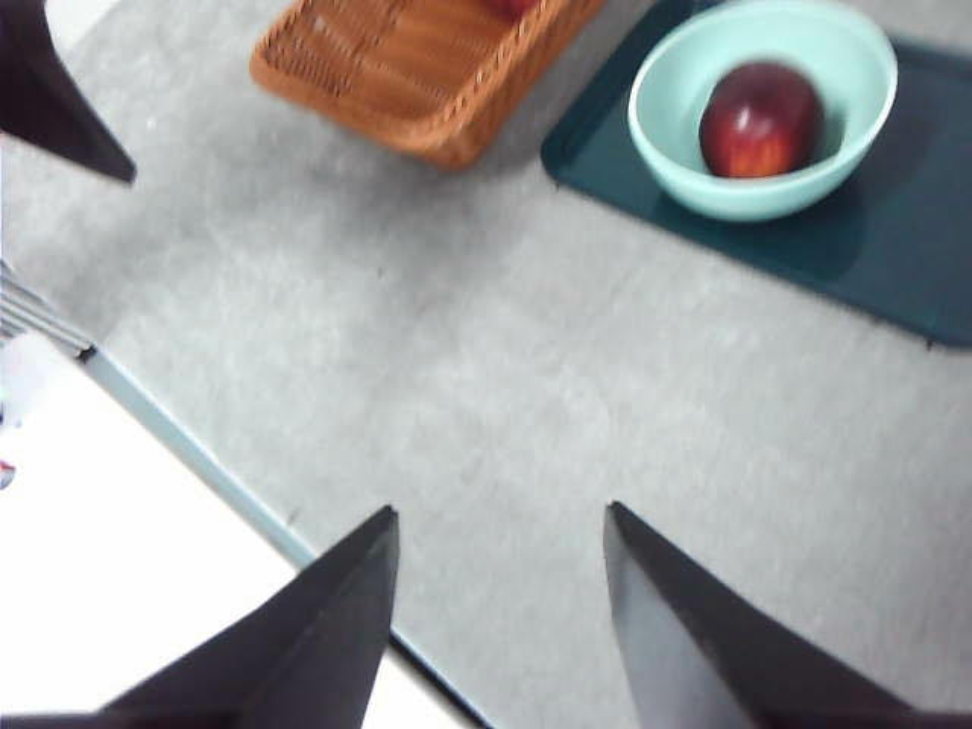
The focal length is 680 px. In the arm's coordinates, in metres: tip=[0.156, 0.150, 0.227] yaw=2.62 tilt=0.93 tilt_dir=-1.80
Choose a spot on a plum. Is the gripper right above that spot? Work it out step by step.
Plum: at (760, 120)
Spot straight below the gripper: (666, 653)
Error right in the image ≈ 0.077 m
Error up in the image ≈ 0.225 m
Image right, in the arm's axes = (cos(yaw), sin(yaw)) = (cos(2.62), sin(2.62)) = (-0.867, 0.498)
Image up, in the arm's axes = (-sin(yaw), cos(yaw)) = (-0.498, -0.867)
Move = error right × image right + error up × image up = 0.077 × (-0.867, 0.498) + 0.225 × (-0.498, -0.867) = (-0.179, -0.157) m
New position = tip + move = (0.156, 0.150) + (-0.179, -0.157) = (-0.023, -0.007) m
Distance to move = √((-0.179)² + (-0.157)²) = 0.238 m
Lined up (within 0.02 m)? 0.238 ≥ 0.02, so no
